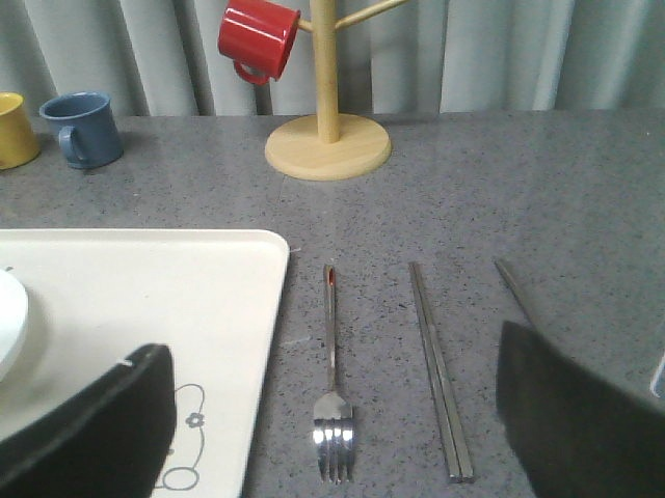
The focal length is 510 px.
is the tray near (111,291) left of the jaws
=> Yes
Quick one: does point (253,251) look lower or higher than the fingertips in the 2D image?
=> Higher
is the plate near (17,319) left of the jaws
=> Yes
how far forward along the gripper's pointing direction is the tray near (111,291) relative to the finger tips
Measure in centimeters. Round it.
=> About 28 centimeters
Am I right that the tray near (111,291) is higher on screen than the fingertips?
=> Yes
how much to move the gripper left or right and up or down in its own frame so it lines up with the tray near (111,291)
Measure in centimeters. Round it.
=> Left by 19 centimeters / down by 12 centimeters
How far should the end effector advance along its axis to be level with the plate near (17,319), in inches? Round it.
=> About 10 inches
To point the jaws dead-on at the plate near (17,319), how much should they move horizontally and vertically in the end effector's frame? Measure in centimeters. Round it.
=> Left by 24 centimeters / down by 13 centimeters
